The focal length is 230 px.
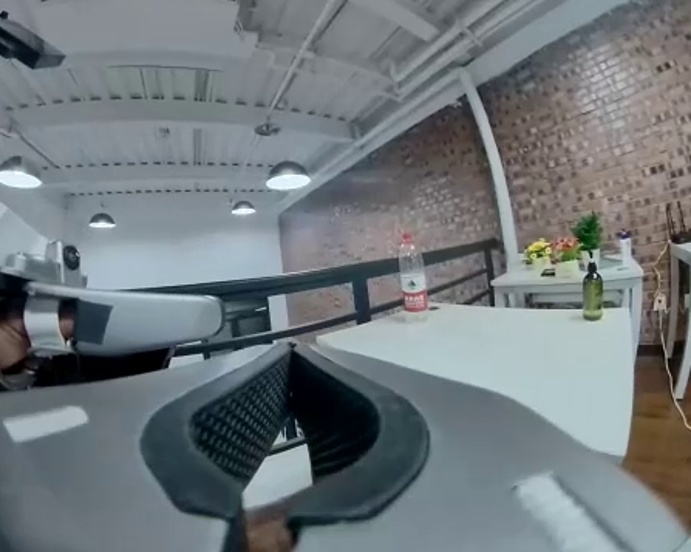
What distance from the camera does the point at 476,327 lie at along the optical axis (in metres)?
0.634

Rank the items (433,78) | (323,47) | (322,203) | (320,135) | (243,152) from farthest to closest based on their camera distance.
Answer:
(322,203), (243,152), (320,135), (433,78), (323,47)

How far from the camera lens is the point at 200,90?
5.451 feet

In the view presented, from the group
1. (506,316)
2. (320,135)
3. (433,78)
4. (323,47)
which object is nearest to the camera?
(506,316)

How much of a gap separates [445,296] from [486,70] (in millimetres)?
2121

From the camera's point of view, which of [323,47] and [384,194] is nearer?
[323,47]

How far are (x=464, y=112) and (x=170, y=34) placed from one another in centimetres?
248.9

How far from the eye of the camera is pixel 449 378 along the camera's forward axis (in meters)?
0.412

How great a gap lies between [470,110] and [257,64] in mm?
2043

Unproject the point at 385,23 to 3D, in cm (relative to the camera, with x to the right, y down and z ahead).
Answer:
(46.8, -204.2, 131.6)

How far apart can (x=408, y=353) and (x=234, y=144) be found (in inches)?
146.82

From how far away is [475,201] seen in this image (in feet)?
6.498

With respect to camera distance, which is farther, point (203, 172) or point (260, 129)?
point (203, 172)

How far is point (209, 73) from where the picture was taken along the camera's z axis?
4.835 feet

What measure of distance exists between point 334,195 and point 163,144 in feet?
9.354

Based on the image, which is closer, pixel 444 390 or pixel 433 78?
pixel 444 390

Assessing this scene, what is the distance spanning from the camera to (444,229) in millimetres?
2300

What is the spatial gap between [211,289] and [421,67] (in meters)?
2.441

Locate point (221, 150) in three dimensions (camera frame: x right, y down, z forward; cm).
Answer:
(-194.3, -198.7, 305.8)

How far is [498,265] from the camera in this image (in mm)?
1928

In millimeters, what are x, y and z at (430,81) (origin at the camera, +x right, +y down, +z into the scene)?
(950, -1861, 1854)

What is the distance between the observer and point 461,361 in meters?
0.466

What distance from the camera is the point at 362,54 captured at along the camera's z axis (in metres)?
1.662
